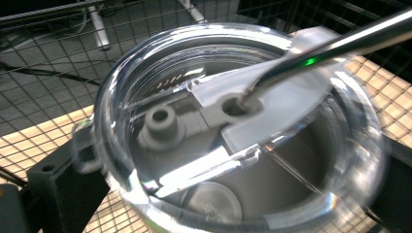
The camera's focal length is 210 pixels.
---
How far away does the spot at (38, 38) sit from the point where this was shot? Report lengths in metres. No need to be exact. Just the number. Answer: 1.5
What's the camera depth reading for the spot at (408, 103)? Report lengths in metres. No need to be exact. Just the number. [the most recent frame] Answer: 0.3
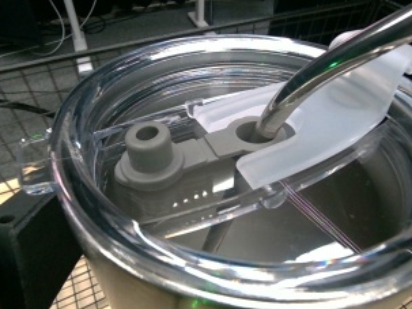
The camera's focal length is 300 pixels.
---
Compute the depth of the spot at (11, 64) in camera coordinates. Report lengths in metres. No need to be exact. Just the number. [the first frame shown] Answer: 1.3
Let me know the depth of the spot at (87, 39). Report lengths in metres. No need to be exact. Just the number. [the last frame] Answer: 1.8
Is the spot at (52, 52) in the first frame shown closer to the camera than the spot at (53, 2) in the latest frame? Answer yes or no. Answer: Yes
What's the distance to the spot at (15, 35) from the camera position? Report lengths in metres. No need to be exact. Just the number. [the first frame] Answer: 1.5
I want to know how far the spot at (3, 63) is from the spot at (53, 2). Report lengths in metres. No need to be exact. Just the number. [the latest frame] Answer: 0.4
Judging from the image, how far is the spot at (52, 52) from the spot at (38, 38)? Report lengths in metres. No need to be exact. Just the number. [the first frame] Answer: 0.2
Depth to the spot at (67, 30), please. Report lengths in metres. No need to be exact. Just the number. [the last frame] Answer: 1.8
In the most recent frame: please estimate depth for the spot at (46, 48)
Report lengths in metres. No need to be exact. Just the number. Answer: 1.7
